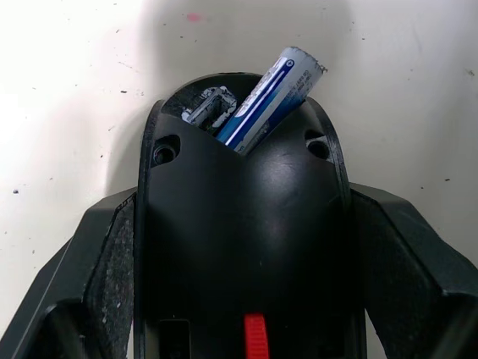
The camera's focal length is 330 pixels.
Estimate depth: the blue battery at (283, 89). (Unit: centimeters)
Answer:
about 10 cm
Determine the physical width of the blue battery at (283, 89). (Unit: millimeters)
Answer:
about 12 mm
